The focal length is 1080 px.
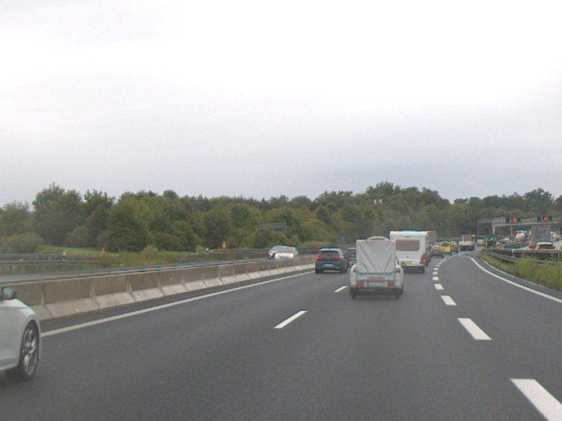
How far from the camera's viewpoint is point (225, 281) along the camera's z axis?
145 ft

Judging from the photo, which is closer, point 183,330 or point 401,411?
point 401,411

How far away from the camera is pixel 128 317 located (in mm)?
24990

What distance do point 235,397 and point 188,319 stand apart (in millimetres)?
12682

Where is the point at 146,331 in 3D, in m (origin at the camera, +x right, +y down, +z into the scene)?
(-2.49, 2.15, 20.50)

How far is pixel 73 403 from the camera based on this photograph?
1106cm

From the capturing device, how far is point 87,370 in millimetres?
14446

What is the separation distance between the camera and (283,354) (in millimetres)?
16459

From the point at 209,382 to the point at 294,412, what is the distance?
2.49 meters

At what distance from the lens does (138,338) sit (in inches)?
749

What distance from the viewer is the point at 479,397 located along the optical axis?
11209 mm

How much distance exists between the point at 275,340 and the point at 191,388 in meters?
6.52

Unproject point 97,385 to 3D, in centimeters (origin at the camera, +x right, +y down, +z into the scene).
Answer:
(-205, 188, 1241)

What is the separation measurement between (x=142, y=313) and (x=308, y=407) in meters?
16.4

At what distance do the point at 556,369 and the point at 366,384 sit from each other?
302 cm

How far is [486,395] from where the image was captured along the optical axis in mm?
11381

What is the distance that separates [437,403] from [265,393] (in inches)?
76.5

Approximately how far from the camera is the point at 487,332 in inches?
792

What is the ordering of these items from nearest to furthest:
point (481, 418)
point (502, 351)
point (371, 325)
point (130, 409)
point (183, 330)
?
point (481, 418) → point (130, 409) → point (502, 351) → point (183, 330) → point (371, 325)

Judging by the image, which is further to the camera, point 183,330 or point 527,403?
point 183,330

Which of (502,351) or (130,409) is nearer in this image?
(130,409)

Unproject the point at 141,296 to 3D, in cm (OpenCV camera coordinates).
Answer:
(-388, 230, 3093)

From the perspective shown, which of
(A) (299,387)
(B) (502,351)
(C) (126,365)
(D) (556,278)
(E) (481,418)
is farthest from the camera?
(D) (556,278)
